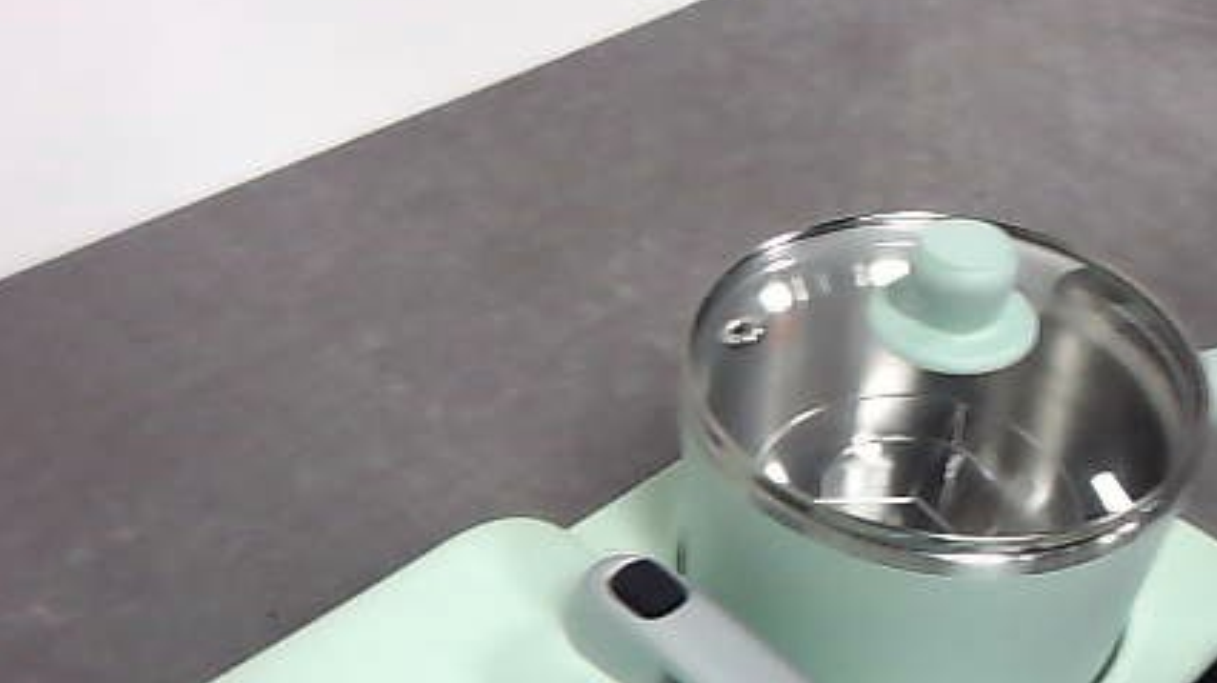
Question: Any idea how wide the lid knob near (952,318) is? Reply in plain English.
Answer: Around 1.6 inches, I'd say.

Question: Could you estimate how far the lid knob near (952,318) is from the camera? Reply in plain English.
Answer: I'd estimate 14.6 inches.

